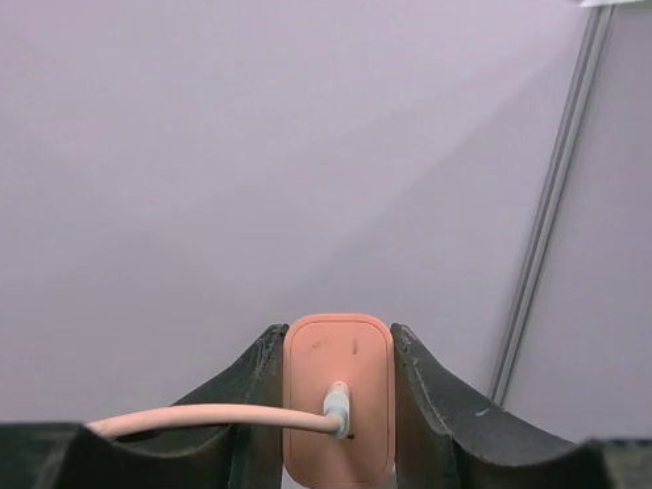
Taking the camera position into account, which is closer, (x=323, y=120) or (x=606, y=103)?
(x=323, y=120)

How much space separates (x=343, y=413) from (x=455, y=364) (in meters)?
0.981

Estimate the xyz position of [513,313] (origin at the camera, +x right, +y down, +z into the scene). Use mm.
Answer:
(387, 142, 1050)

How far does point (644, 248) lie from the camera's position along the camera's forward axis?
84.3 cm

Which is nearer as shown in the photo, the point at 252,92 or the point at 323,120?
the point at 252,92

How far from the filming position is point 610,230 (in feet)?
2.947

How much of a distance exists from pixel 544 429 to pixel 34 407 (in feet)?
2.954

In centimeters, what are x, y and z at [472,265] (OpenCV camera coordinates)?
(28.0, 4.1, 97.8)

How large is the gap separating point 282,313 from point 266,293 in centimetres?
4.6

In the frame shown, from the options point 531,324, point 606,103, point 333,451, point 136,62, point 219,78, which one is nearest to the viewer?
point 333,451

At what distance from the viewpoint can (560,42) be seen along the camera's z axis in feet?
3.049

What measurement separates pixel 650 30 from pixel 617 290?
0.436 m

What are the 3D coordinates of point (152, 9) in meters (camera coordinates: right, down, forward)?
(-0.209, -0.281, 0.633)

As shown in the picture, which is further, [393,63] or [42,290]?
[393,63]

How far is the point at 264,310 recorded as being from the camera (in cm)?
80.4

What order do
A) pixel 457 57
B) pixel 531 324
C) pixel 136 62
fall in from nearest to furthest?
pixel 136 62, pixel 457 57, pixel 531 324

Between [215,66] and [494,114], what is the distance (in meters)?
0.491

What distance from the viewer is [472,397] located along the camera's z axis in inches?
3.58

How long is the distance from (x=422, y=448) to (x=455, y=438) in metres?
0.019

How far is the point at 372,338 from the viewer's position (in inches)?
4.95

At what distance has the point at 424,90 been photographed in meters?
0.828

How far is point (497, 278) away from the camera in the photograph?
3.337 ft

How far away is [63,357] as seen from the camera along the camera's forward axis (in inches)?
27.08
